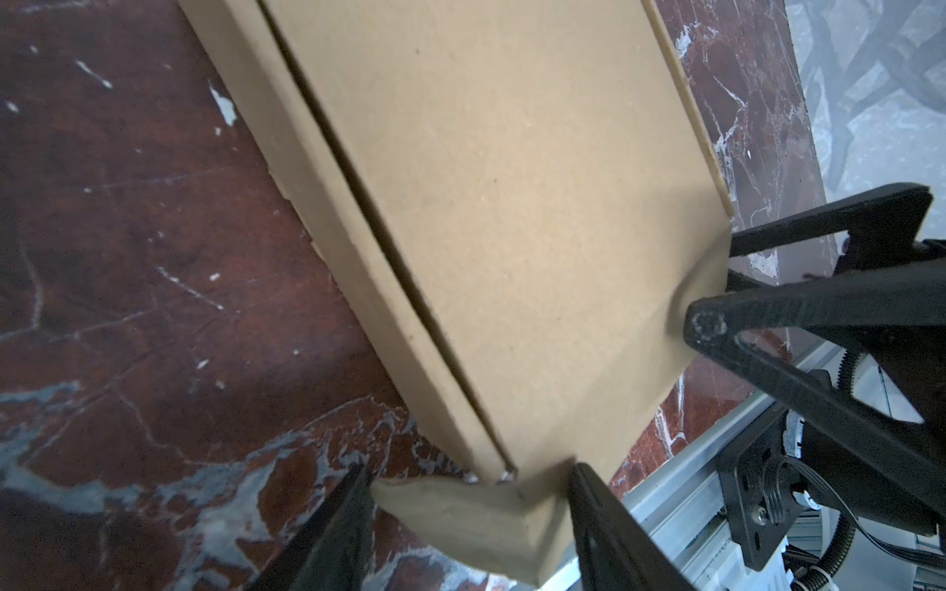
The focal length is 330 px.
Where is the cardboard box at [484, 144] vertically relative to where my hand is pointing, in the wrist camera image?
Looking through the wrist camera, the vertical separation between the gripper's forward line and the cardboard box is 8.1 centimetres up.
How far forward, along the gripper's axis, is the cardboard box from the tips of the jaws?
The forward distance from the fingertips along the approach axis to the cardboard box is 3.2 centimetres.
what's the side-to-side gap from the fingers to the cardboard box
The side offset from the fingertips to the cardboard box works out to 0.3 centimetres to the right.
